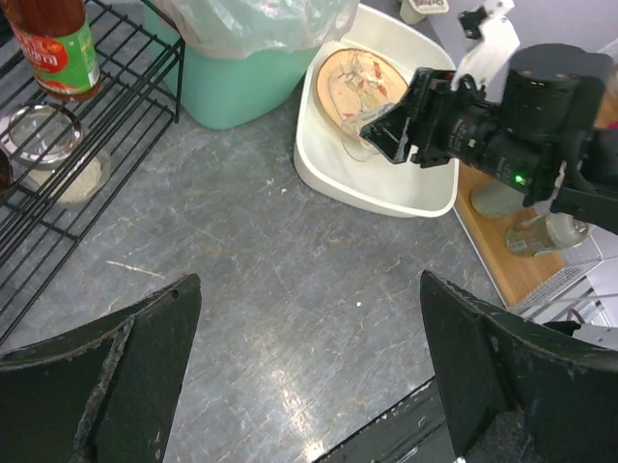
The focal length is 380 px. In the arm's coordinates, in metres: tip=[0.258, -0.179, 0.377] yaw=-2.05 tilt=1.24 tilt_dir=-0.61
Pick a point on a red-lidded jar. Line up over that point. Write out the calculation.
Red-lidded jar: pixel (50, 28)
Going straight down, the gripper lands at: (206, 343)
Error right in the picture ~ -0.156 m
Error up in the picture ~ 0.205 m
Picture right, in the arm's axes = (cos(yaw), sin(yaw)) = (cos(-2.05), sin(-2.05)) = (-0.461, -0.887)
Picture up, in the arm's axes = (-sin(yaw), cos(yaw)) = (0.887, -0.461)
Move = error right * picture right + error up * picture up = -0.156 * (-0.461, -0.887) + 0.205 * (0.887, -0.461) = (0.254, 0.044) m
Target = tip + move = (0.258, -0.179) + (0.254, 0.044) = (0.512, -0.135) m
Distance to move = sqrt(0.254**2 + 0.044**2) = 0.258 m
Already lined up (within 0.02 m)? 0.258 >= 0.02, so no
